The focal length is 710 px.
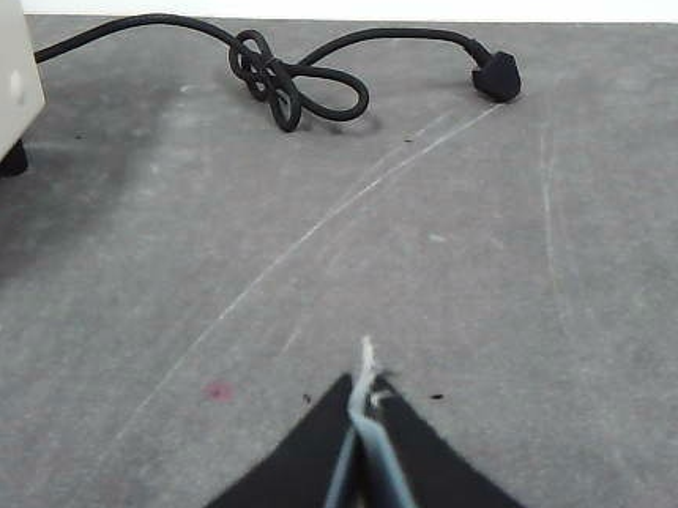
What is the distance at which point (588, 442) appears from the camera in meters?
0.265

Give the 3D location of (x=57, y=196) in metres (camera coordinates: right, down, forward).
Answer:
(-0.161, -0.033, 0.416)

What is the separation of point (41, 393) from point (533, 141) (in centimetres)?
34.5

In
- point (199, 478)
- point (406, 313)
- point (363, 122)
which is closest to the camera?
point (199, 478)

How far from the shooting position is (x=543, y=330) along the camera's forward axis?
1.040 feet

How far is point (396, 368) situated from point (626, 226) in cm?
17.6

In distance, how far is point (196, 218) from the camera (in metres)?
0.396

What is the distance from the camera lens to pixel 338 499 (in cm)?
9.3

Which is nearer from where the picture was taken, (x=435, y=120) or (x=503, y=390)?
(x=503, y=390)

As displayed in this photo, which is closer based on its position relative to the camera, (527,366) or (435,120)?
(527,366)

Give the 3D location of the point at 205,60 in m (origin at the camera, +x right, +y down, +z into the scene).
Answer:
(-0.113, -0.164, 0.608)

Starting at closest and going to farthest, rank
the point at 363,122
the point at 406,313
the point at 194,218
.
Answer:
the point at 406,313 < the point at 194,218 < the point at 363,122

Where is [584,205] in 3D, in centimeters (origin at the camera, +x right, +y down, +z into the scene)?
(14.3, -2.8, 40.9)

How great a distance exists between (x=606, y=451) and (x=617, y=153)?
0.262 m

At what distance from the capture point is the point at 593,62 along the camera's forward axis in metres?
0.613

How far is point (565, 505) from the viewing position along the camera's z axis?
0.242 m

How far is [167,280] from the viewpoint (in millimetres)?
349

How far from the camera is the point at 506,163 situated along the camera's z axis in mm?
455

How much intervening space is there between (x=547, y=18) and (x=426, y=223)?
42.3 centimetres

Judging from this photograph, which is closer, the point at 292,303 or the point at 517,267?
the point at 292,303

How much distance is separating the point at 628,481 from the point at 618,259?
144 mm

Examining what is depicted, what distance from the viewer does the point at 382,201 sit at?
41.5 centimetres

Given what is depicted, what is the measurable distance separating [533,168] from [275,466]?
391 mm
